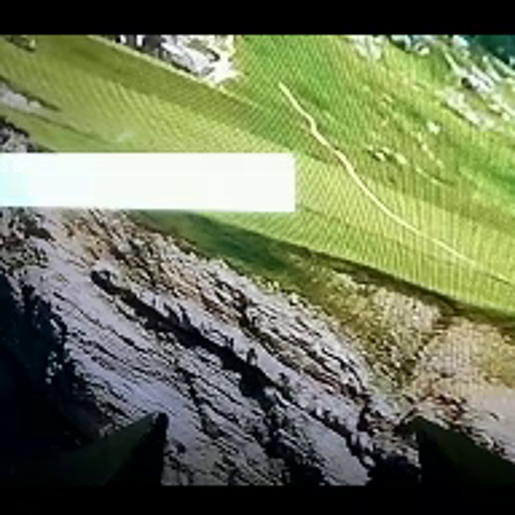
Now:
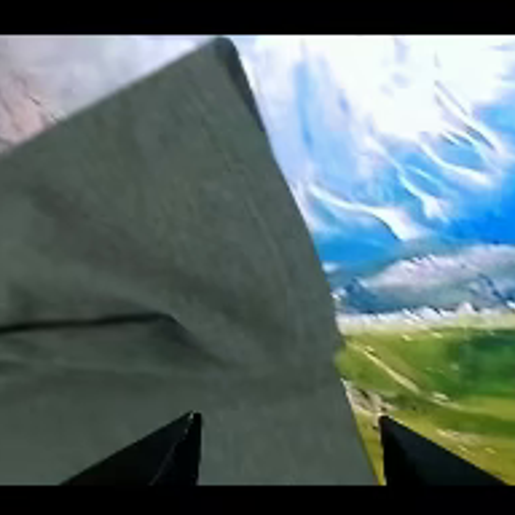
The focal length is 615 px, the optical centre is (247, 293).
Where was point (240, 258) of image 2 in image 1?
out of view
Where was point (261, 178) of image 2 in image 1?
out of view
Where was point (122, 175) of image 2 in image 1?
out of view
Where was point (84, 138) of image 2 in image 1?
out of view
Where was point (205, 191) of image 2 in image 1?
out of view
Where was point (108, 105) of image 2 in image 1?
out of view
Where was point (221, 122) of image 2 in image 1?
out of view
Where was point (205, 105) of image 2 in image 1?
out of view
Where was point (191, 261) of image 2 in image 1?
out of view
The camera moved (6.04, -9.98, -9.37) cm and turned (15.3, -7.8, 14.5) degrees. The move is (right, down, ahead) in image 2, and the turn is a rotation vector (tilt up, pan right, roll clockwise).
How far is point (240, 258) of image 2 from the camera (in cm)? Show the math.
Match in image 1: out of view, so can't triangulate
Estimated depth ~ 36.1 cm
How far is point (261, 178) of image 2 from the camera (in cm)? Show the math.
Match in image 1: out of view, so can't triangulate
Estimated depth ~ 34.8 cm
